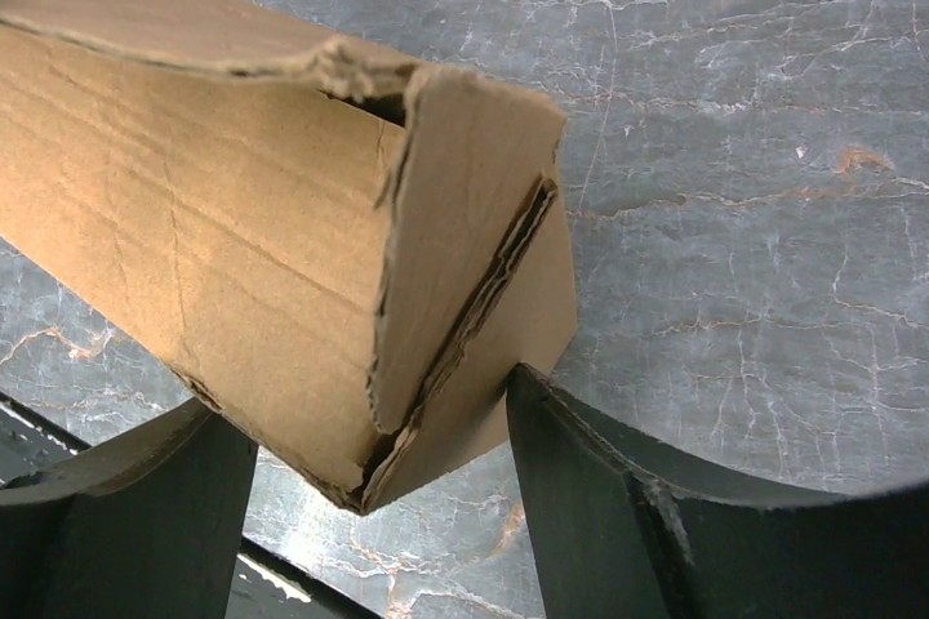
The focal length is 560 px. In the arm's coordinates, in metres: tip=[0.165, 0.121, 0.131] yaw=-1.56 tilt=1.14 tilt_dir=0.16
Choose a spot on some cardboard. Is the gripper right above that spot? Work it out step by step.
Cardboard: pixel (276, 186)
Spot straight below the gripper: (383, 373)
Offset right in the picture ≈ 0.002 m
Offset up in the picture ≈ 0.026 m
Picture right, in the arm's axes = (cos(yaw), sin(yaw)) = (cos(-1.56), sin(-1.56)) = (0.011, -1.000)
Picture up, in the arm's axes = (-sin(yaw), cos(yaw)) = (1.000, 0.011)
Move = offset right * picture right + offset up * picture up = 0.002 * (0.011, -1.000) + 0.026 * (1.000, 0.011) = (0.026, -0.002) m
New position = tip + move = (0.165, 0.121) + (0.026, -0.002) = (0.191, 0.119) m
Length of the move = sqrt(0.026^2 + (-0.002)^2) = 0.026 m
Lined up (within 0.02 m)? 0.026 >= 0.02, so no
